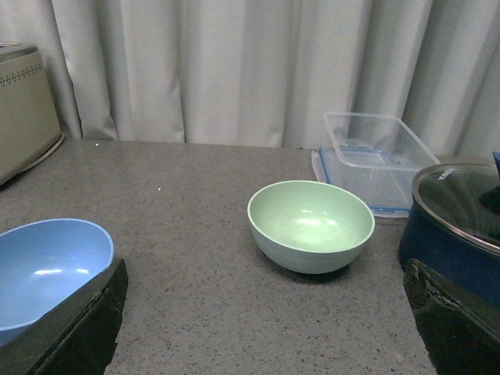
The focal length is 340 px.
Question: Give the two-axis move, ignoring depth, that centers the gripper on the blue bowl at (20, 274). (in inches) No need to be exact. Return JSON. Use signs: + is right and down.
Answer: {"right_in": -9, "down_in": 7}

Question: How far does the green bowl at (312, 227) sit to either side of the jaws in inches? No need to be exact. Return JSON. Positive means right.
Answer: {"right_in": 4}

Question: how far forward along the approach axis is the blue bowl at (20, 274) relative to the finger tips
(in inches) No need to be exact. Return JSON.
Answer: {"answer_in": 7}

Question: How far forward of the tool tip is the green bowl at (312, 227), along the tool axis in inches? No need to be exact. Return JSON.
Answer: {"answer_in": 11}

